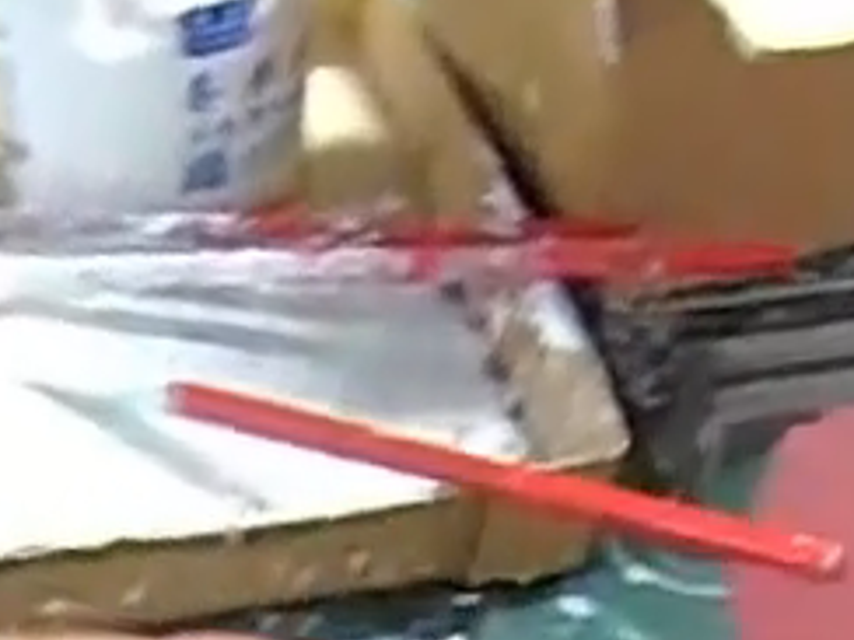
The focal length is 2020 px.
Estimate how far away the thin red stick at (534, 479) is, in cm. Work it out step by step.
Edges: (164, 389), (843, 569)
Actual size ~ 17.6 cm
Size in pixels = sqrt((843 - 164)**2 + (569 - 389)**2) = 702 px
Depth = focal length * actual size / size in pixels = 2020 * 17.6 / 702 = 50.6 cm
